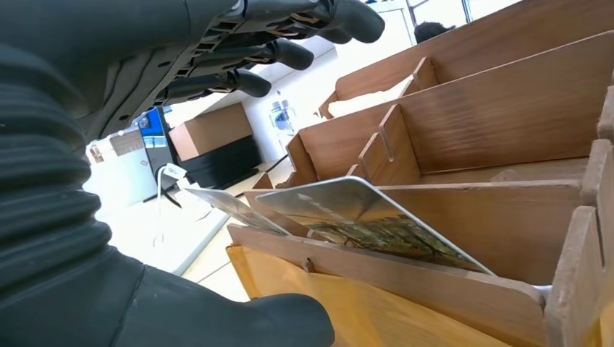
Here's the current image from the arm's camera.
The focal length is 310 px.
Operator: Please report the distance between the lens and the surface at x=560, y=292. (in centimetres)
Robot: Roughly 6.3 cm
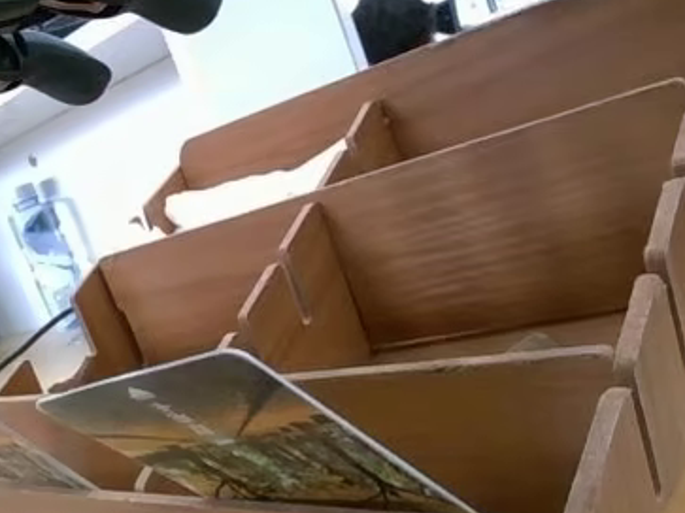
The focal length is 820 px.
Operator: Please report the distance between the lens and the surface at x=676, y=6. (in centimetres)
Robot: Roughly 21.1 cm
